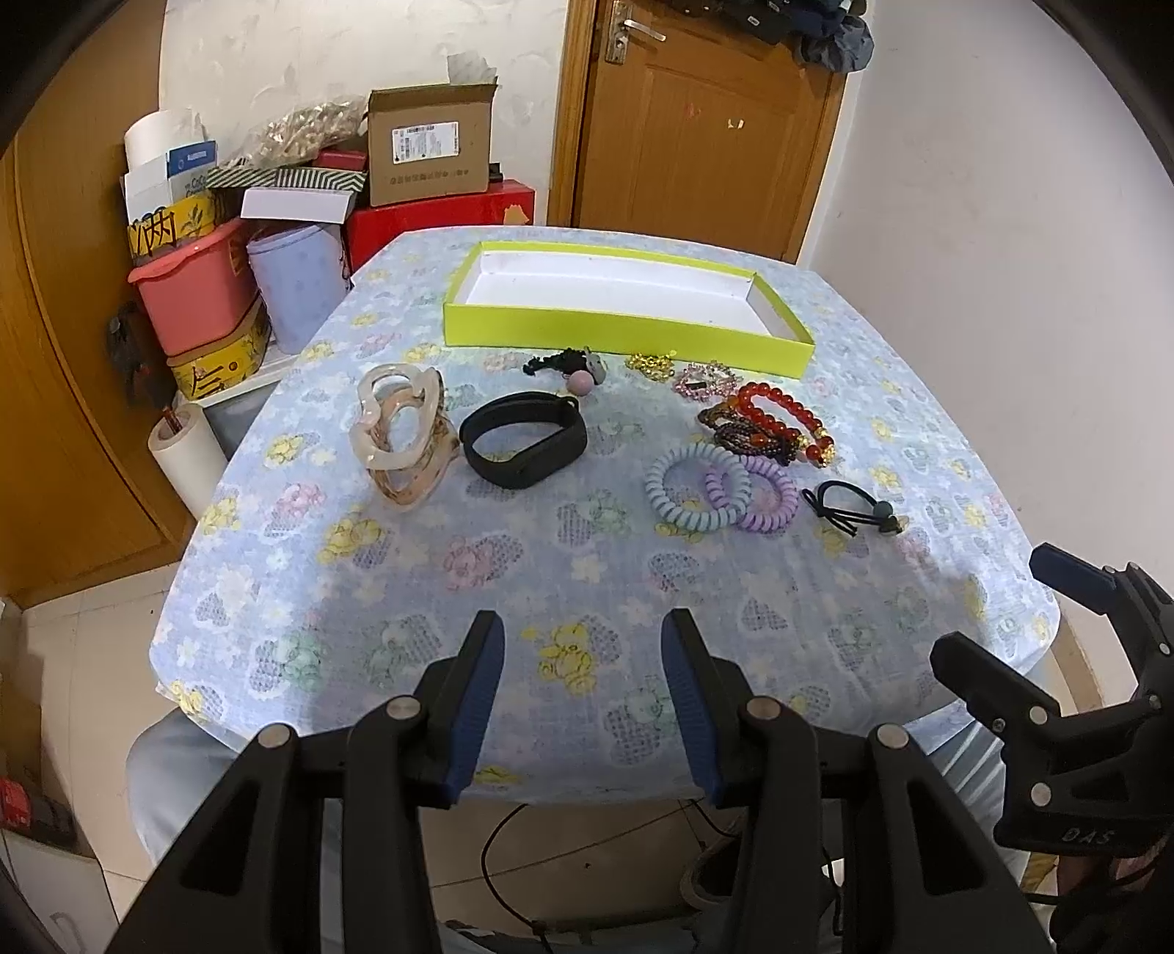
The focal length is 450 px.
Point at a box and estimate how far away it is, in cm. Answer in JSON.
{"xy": [425, 133], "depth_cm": 59.8}
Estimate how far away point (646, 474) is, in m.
0.229
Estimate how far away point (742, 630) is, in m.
0.177
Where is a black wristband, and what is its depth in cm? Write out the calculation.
Location: (536, 461)
Endpoints: (466, 458), (583, 419)
Size in the image = sqrt((583 - 466)**2 + (458 - 419)**2) = 123 px
Real size ~ 6.3 cm
Distance from the camera = focal length * real size / size in the image = 450 * 6.3 / 123 = 23.0 cm
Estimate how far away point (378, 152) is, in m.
0.587
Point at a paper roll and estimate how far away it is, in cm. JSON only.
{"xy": [193, 461], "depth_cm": 59.9}
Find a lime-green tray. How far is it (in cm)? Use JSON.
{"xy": [523, 316], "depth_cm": 28.1}
